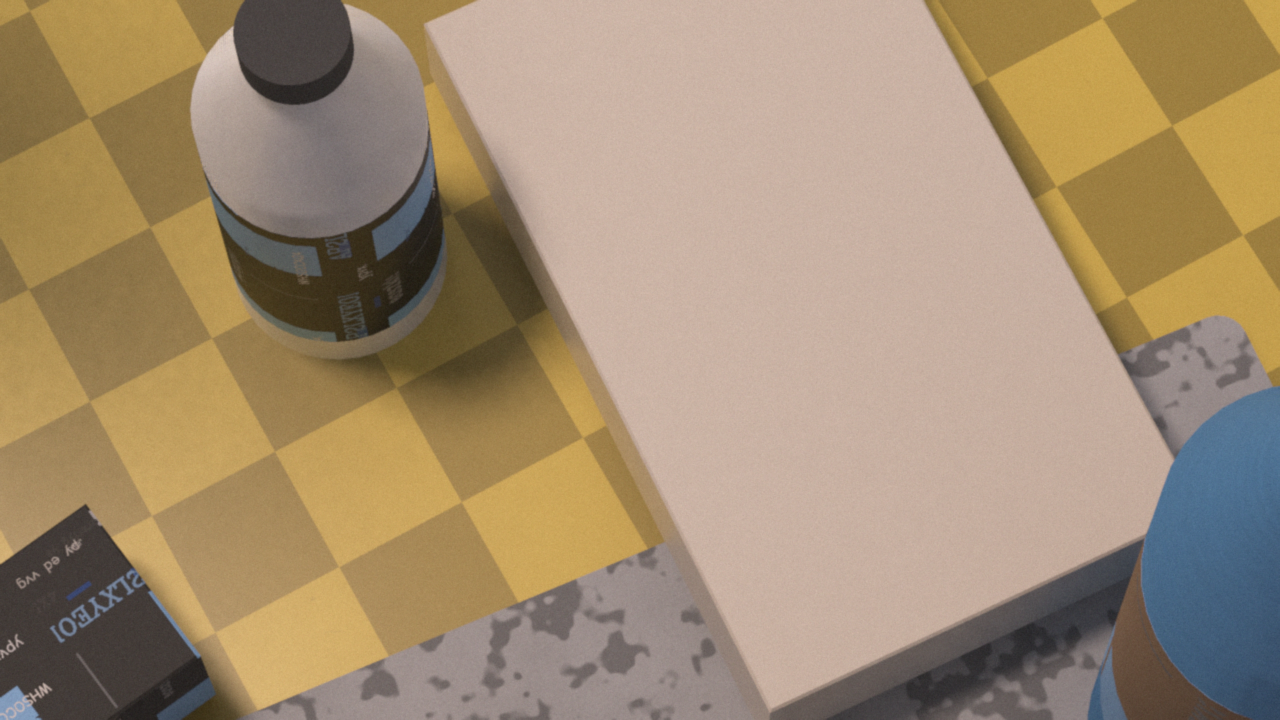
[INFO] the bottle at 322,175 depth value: 1120 mm
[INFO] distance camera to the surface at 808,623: 1167 mm
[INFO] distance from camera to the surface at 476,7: 1228 mm
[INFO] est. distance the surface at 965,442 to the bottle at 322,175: 197 mm
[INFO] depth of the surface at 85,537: 1173 mm
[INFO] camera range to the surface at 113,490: 1223 mm
